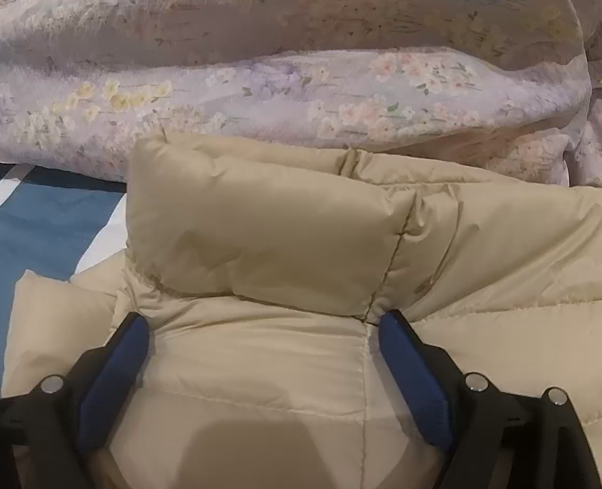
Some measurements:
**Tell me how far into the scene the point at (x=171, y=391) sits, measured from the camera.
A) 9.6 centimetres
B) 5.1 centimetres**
A

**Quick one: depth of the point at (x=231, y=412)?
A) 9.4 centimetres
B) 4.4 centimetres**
A

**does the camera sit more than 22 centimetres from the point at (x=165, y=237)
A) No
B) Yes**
A

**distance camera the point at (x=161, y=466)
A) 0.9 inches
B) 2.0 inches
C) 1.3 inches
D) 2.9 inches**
D

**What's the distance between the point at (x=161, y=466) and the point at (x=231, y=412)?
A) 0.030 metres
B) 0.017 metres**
A

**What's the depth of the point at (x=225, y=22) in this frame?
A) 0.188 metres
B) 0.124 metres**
B

